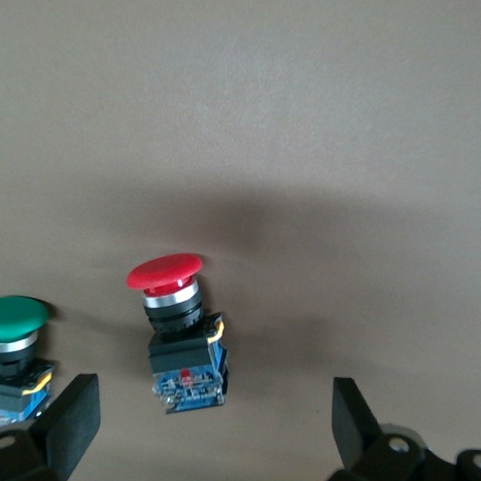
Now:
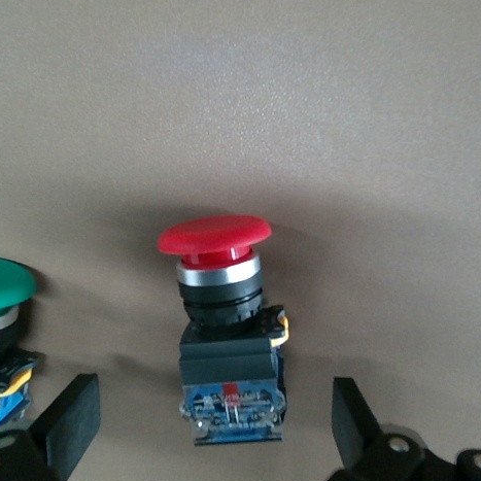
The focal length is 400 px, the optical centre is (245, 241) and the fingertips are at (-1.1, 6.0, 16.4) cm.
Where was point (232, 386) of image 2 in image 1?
[186, 371]
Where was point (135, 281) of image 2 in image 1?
[118, 304]
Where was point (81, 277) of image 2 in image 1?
[80, 305]
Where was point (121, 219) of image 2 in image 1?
[103, 262]
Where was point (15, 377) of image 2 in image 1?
[40, 378]
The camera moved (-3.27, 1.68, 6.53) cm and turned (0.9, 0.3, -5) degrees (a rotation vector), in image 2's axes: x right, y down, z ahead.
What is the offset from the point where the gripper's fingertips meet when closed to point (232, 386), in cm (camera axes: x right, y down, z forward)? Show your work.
Same point in image 1: (186, 371)
Lens distortion: small
Without the rotation = (186, 371) rotated by (-0.9, -0.3, 5) degrees = (172, 372)
Parallax in x = 172 − 232 = -60 px
Pixels from centre = 172 − 245 = -73 px
Depth = (focal length × move right − pixels from centre × move ahead) / parallax = (400 × (-3.27) − (-73) × 6.53) / (-60) = (-1308 − (-476.69)) / (-60) = -831.31 / (-60) = 13.9 cm
Right of the camera = (x − centre x) × depth / focal length = (232 − 245) × 13.9 / 400 = -0.5 cm
Down from the camera = (y − centre y) × depth / focal length = (386 − 241) × 13.9 / 400 = 5.0 cm
From the fingertips = (right, down, depth) − fingertips = (-0.5, 5.0, 13.9) − (-1.1, 6.0, 16.4) = (0.6, -1.0, -2.5) cm
Is that point where the fingertips would close? maybe
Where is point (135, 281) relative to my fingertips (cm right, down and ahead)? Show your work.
Same point in image 1: (118, 304)
Lens distortion: small
Without the rotation = (118, 304) rotated by (-0.9, -0.3, 5) degrees = (110, 299)
Parallax in x = 110 − 135 = -25 px
Pixels from centre = 110 − 245 = -135 px
Depth = (focal length × move right − pixels from centre × move ahead) / parallax = (400 × (-3.27) − (-135) × 6.53) / (-25) = (-1308 − (-881.55)) / (-25) = -426.45 / (-25) = 17.1 cm
Right of the camera = (x − centre x) × depth / focal length = (135 − 245) × 17.1 / 400 = -4.7 cm
Down from the camera = (y − centre y) × depth / focal length = (281 − 241) × 17.1 / 400 = 1.7 cm
From the fingertips = (right, down, depth) − fingertips = (-4.7, 1.7, 17.1) − (-1.1, 6.0, 16.4) = (-3.6, -4.3, 0.7) cm
Is that point where the fingertips would close? no
